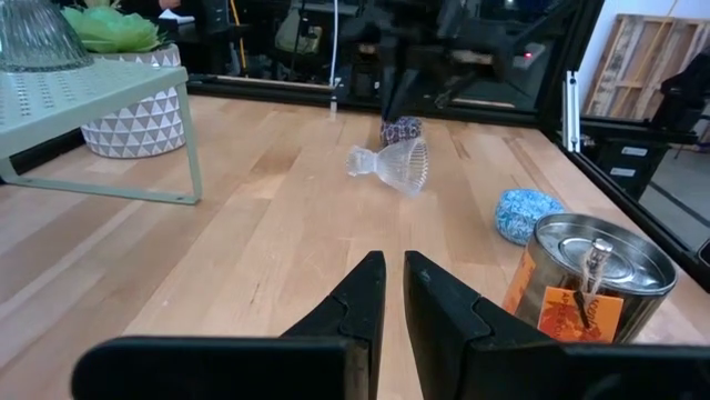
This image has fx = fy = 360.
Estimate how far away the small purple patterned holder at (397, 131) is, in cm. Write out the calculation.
Real span ≈ 6.1 cm
Opposite edges: (380, 135), (421, 124)
Span in the image = √((421 - 380)² + (135 - 124)²) = 42 px
Depth = focal length × real span / span in the image = 360 × 6.1 / 42 = 52.3 cm
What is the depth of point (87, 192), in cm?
39.4
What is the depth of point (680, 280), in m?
0.344
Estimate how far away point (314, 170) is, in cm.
48.3
